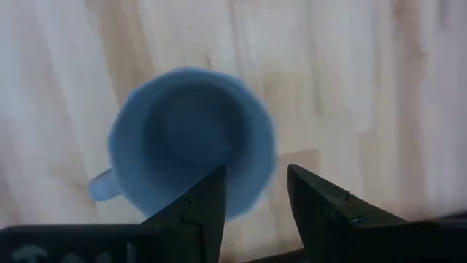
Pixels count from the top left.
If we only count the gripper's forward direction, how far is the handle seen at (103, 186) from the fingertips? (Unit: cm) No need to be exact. 9 cm
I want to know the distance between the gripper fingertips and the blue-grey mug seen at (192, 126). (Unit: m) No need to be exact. 0.11 m
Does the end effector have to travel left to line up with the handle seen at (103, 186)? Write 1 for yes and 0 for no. 1
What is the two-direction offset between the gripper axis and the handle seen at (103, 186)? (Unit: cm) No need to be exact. left 13 cm / down 7 cm
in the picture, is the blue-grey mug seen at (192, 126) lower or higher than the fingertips higher
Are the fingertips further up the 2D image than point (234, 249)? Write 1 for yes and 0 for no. 1
